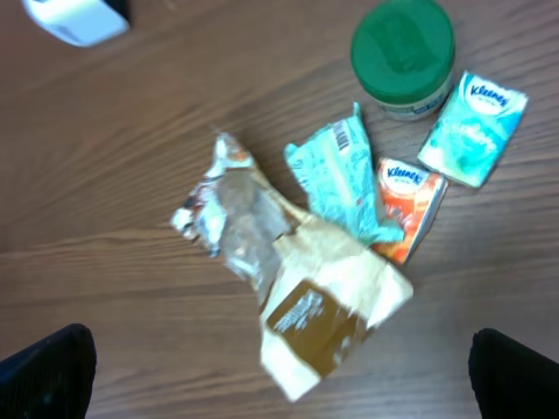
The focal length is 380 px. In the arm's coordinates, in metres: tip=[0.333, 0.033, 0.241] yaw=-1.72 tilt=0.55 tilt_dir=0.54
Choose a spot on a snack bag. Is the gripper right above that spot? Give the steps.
Snack bag: at (331, 290)
Going straight down, the gripper lands at: (390, 250)
Gap right in the image ≈ -0.038 m
Gap up in the image ≈ -0.028 m
Image right, in the arm's axes = (cos(yaw), sin(yaw)) = (cos(-1.72), sin(-1.72)) = (-0.149, -0.989)
Image up, in the arm's axes = (-sin(yaw), cos(yaw)) = (0.989, -0.149)
Move = gap right × image right + gap up × image up = -0.038 × (-0.149, -0.989) + (-0.028) × (0.989, -0.149) = (-0.022, 0.042) m
New position = tip + move = (0.333, 0.033) + (-0.022, 0.042) = (0.311, 0.075) m
Distance to move = √((-0.022)² + 0.042²) = 0.047 m
Lined up (within 0.02 m)? 0.047 ≥ 0.02, so no
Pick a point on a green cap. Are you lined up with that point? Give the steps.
Green cap: at (403, 36)
Going straight down, the gripper lands at: (390, 250)
Gap right in the image ≈ 0.013 m
Gap up in the image ≈ 0.144 m
Image right, in the arm's axes = (cos(yaw), sin(yaw)) = (cos(-1.72), sin(-1.72)) = (-0.149, -0.989)
Image up, in the arm's axes = (-sin(yaw), cos(yaw)) = (0.989, -0.149)
Move = gap right × image right + gap up × image up = 0.013 × (-0.149, -0.989) + 0.144 × (0.989, -0.149) = (0.140, -0.034) m
New position = tip + move = (0.333, 0.033) + (0.140, -0.034) = (0.473, -0.001) m
Distance to move = √(0.140² + (-0.034)²) = 0.144 m
Lined up (within 0.02 m)? 0.144 ≥ 0.02, so no
